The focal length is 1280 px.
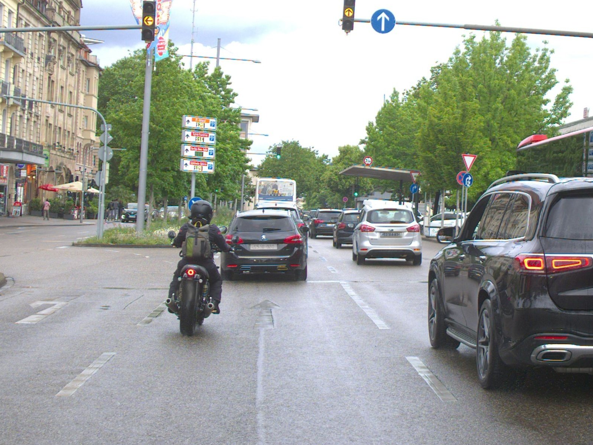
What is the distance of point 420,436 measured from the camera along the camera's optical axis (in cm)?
861

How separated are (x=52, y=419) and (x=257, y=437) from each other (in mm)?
1570

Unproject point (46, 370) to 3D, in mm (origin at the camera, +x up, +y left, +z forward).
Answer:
(-1339, 2272, 11638)

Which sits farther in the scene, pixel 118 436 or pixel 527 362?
pixel 527 362

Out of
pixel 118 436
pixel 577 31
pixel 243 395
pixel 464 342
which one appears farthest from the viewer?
pixel 577 31

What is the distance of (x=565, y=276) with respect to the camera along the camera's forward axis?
30.8 feet

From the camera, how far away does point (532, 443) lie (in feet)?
27.4

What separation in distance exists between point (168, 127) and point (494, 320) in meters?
42.1

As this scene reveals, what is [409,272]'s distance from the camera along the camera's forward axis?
96.4 ft

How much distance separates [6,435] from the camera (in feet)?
27.7

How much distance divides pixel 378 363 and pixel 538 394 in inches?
110

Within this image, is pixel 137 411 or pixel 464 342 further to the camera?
pixel 464 342

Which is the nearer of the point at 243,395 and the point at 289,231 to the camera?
the point at 243,395

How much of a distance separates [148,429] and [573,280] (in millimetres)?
3257

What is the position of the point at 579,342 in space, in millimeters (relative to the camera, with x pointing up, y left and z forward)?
(-872, -2068, 9316)

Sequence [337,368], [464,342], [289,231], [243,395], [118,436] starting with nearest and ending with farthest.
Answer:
1. [118,436]
2. [243,395]
3. [337,368]
4. [464,342]
5. [289,231]

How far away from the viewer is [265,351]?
13.5m

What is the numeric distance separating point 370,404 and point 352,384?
1220 millimetres

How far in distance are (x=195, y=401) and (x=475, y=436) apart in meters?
2.48

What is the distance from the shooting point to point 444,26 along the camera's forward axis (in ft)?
97.5

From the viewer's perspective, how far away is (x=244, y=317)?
57.4 ft

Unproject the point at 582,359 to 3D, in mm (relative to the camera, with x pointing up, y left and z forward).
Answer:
(-984, -2073, 9252)

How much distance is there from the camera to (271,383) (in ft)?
35.9
